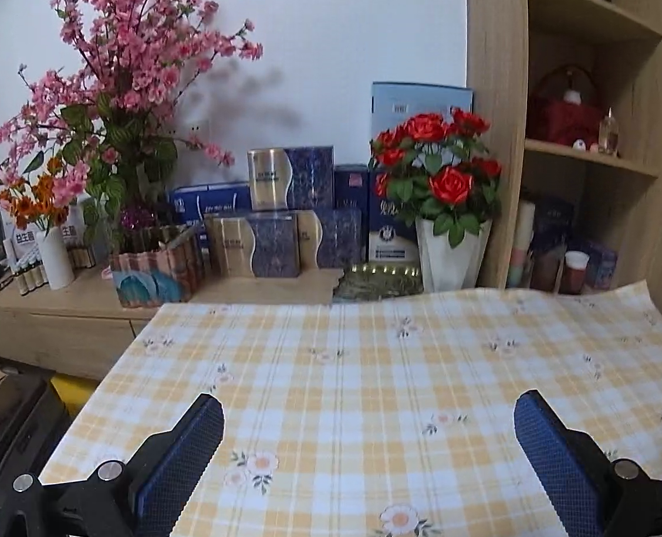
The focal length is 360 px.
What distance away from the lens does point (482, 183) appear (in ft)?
2.276

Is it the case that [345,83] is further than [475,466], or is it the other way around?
[345,83]

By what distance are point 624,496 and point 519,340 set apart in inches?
24.26

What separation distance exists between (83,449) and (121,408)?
9.6 cm

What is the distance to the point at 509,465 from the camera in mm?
346

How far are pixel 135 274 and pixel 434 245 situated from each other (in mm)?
699

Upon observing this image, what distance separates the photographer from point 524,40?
0.526m

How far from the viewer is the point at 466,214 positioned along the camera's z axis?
64.8 centimetres

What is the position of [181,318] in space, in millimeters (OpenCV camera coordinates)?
(-314, 98, 704)

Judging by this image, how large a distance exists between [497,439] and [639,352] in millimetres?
419

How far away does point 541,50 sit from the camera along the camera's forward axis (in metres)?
0.793

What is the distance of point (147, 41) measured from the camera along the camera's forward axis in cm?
65.6

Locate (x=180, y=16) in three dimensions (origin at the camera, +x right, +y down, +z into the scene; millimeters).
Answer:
(-479, -772, 837)

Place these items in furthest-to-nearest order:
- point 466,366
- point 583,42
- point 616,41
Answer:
point 583,42
point 616,41
point 466,366

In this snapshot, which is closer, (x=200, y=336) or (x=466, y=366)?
(x=466, y=366)

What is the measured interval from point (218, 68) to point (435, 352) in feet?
3.234

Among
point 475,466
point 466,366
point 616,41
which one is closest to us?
point 475,466

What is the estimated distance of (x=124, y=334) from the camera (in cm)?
82.9

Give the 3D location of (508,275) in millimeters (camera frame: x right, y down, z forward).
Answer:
(413, 12, 773)

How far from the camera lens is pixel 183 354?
58.9cm

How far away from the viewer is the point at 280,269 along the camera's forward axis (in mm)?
941

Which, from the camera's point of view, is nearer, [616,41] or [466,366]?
[466,366]

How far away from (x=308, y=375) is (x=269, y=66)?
869 mm
